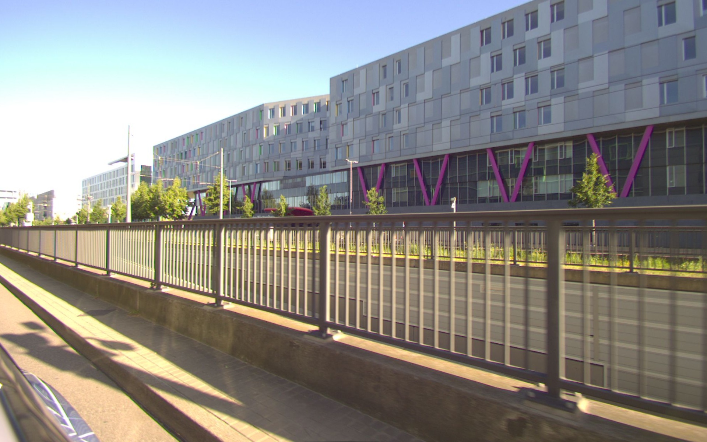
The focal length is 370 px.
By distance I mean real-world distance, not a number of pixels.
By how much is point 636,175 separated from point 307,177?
4955 cm

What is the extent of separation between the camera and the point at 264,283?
16774 mm

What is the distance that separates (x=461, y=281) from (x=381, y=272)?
2.83m

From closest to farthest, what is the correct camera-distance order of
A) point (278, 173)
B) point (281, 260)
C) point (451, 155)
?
point (281, 260), point (451, 155), point (278, 173)

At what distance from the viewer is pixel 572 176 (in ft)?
136

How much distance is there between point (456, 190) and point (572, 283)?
43023 mm

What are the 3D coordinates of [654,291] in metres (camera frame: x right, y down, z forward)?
(6.37, 1.44, 7.64)

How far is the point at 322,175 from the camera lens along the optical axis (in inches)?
2645

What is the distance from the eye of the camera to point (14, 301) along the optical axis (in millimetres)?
7523

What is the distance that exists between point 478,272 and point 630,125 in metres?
37.6

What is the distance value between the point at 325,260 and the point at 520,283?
719 centimetres

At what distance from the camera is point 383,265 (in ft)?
40.8

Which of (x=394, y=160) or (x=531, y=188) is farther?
(x=394, y=160)

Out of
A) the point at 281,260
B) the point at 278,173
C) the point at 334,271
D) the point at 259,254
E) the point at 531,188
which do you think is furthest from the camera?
the point at 278,173

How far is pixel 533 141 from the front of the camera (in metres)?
42.6

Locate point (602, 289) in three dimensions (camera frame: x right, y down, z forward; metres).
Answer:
(5.70, 1.53, 8.24)

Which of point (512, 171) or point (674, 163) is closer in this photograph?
point (674, 163)

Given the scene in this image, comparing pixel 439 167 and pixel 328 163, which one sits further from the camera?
pixel 328 163

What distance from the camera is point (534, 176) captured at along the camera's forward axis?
144ft

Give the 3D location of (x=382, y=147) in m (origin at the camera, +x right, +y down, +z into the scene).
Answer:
(5.40, -10.94, 57.00)

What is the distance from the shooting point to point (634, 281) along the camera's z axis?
788 centimetres

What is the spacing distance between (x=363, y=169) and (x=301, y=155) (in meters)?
19.6

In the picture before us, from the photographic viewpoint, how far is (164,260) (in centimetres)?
536
